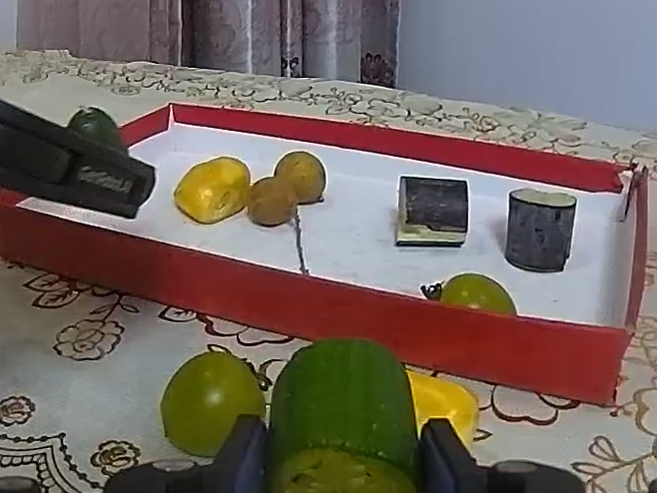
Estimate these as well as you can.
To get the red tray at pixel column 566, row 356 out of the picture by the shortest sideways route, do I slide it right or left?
Right.
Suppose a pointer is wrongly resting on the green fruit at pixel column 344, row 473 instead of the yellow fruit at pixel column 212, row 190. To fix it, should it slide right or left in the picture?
Left.
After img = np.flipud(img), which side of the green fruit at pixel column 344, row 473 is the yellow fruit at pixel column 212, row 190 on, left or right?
Left.
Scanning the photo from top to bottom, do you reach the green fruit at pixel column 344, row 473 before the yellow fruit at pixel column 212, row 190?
No.
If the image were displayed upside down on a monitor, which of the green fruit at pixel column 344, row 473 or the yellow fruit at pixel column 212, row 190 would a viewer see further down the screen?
The yellow fruit.
